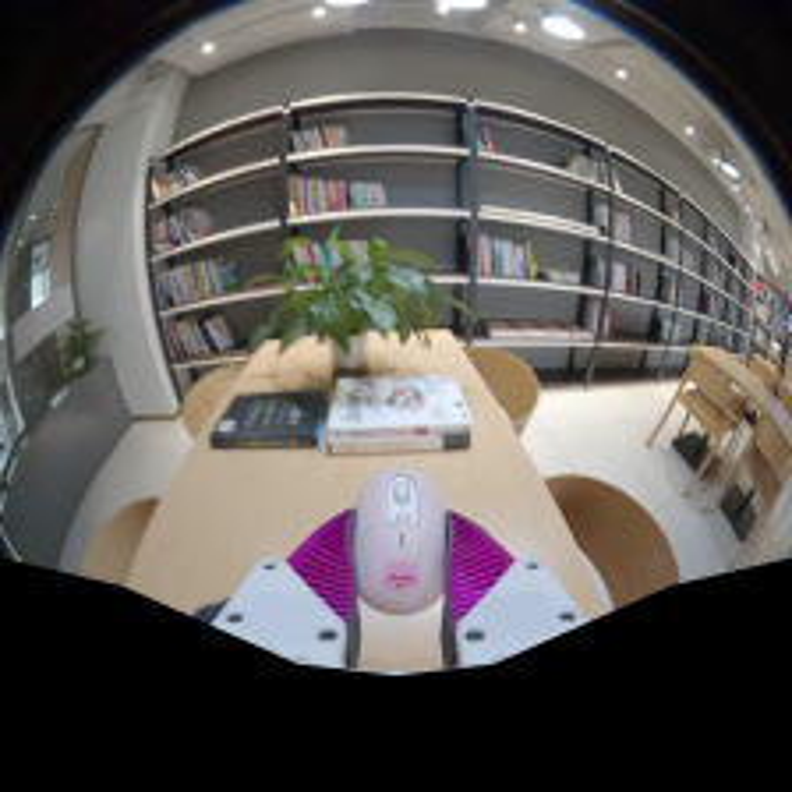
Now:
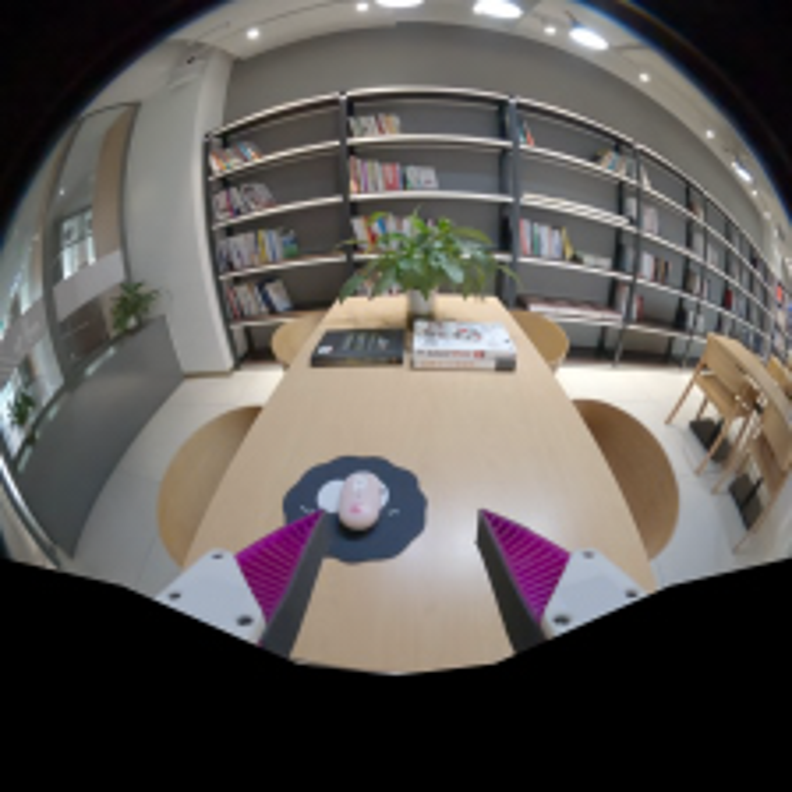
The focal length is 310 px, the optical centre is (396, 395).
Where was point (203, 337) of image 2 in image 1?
[147, 379]
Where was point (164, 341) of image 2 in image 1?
[111, 382]
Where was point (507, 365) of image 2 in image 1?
[459, 442]
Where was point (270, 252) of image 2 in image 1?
[209, 286]
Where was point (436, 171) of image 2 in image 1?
[384, 187]
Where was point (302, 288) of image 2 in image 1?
[244, 323]
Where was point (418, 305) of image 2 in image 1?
[342, 358]
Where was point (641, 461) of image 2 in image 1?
[635, 549]
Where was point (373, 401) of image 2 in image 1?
[273, 509]
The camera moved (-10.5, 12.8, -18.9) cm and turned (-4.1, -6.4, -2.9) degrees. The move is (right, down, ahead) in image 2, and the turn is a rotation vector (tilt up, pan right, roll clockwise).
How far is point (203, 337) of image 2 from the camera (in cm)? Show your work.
Same point in image 1: (147, 379)
Lens distortion: too large to triangulate
Depth: about 222.1 cm
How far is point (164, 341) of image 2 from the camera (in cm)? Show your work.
Same point in image 1: (111, 382)
Lens distortion: too large to triangulate
Depth: about 211.6 cm
